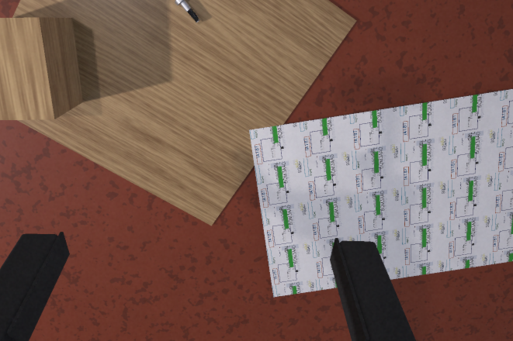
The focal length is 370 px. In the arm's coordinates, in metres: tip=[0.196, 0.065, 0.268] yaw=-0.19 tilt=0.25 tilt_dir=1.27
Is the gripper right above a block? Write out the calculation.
Block: at (25, 67)
Where the gripper would land: (212, 103)
Offset right in the picture ≈ -0.143 m
Offset up in the picture ≈ 0.040 m
Picture right, in the arm's axes = (cos(yaw), sin(yaw)) = (cos(-0.19), sin(-0.19)) = (0.982, -0.189)
Picture up, in the arm's axes = (-sin(yaw), cos(yaw)) = (0.189, 0.982)
Move = offset right × picture right + offset up × picture up = -0.143 × (0.982, -0.189) + 0.040 × (0.189, 0.982) = (-0.133, 0.066) m
Goal = tip + move = (0.196, 0.065) + (-0.133, 0.066) = (0.063, 0.131) m
Distance to move = √((-0.133)² + 0.066²) = 0.148 m
Lined up (within 0.02 m)? 0.148 ≥ 0.02, so no
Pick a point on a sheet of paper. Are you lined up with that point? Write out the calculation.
Sheet of paper: at (389, 189)
Where the gripper would land: (212, 103)
Offset right in the picture ≈ 0.193 m
Offset up in the picture ≈ -0.091 m
Picture right, in the arm's axes = (cos(yaw), sin(yaw)) = (cos(-0.19), sin(-0.19)) = (0.982, -0.189)
Picture up, in the arm's axes = (-sin(yaw), cos(yaw)) = (0.189, 0.982)
Move = offset right × picture right + offset up × picture up = 0.193 × (0.982, -0.189) + (-0.091) × (0.189, 0.982) = (0.172, -0.126) m
Goal = tip + move = (0.196, 0.065) + (0.172, -0.126) = (0.368, -0.061) m
Distance to move = √(0.172² + (-0.126)²) = 0.213 m
Lined up (within 0.02 m)? 0.213 ≥ 0.02, so no
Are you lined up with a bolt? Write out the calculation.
Bolt: at (186, 7)
Where the gripper would land: (212, 103)
Offset right in the picture ≈ -0.024 m
Offset up in the picture ≈ 0.089 m
Picture right, in the arm's axes = (cos(yaw), sin(yaw)) = (cos(-0.19), sin(-0.19)) = (0.982, -0.189)
Picture up, in the arm's axes = (-sin(yaw), cos(yaw)) = (0.189, 0.982)
Move = offset right × picture right + offset up × picture up = -0.024 × (0.982, -0.189) + 0.089 × (0.189, 0.982) = (-0.007, 0.092) m
Goal = tip + move = (0.196, 0.065) + (-0.007, 0.092) = (0.189, 0.157) m
Distance to move = √((-0.007)² + 0.092²) = 0.092 m
Lined up (within 0.02 m)? 0.092 ≥ 0.02, so no
